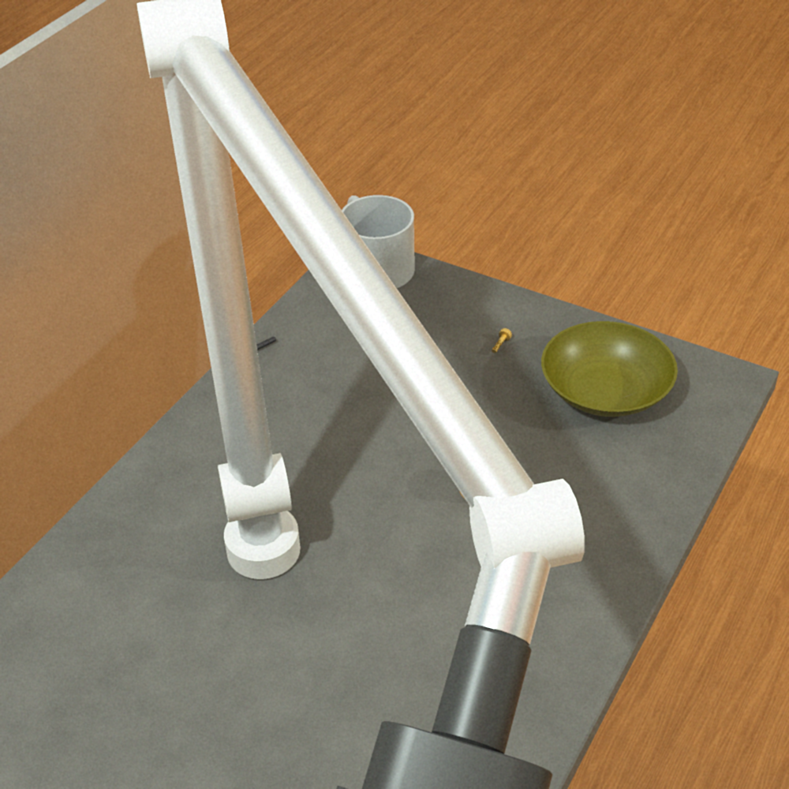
**Question:** Compared with the point at (233, 96), is the bolt at pixel (503, 337) farther from the camera? Write 1 for yes and 0 for no.
**Answer:** 1

**Question:** Need the closer of the point at (197, 154) and the bowl at pixel (609, 368) to the camera.
**Answer:** It's the point at (197, 154).

**Question:** Measure the point at (756, 243) to the point at (292, 11), straight line.
**Answer:** roughly 1.62 metres

